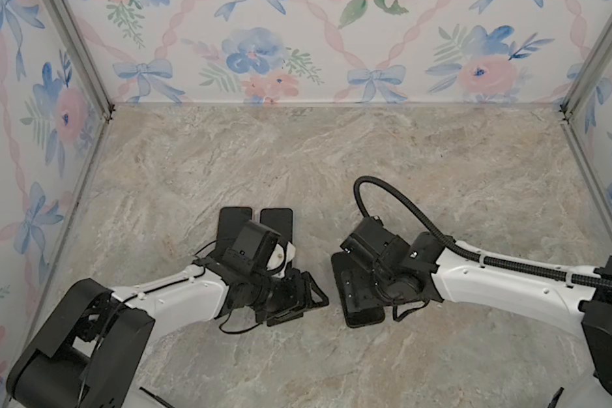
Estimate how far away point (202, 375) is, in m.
0.831
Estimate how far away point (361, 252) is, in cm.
69.8
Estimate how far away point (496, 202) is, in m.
1.059
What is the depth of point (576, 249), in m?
0.984
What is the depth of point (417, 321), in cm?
89.3
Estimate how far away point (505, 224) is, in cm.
102.3
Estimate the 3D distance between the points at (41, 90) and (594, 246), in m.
1.175
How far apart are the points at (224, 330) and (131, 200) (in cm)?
43.1
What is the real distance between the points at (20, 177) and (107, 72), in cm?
36.5
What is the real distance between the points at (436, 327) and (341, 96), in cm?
61.0
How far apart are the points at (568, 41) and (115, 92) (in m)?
1.101
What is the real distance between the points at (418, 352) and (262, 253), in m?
0.346
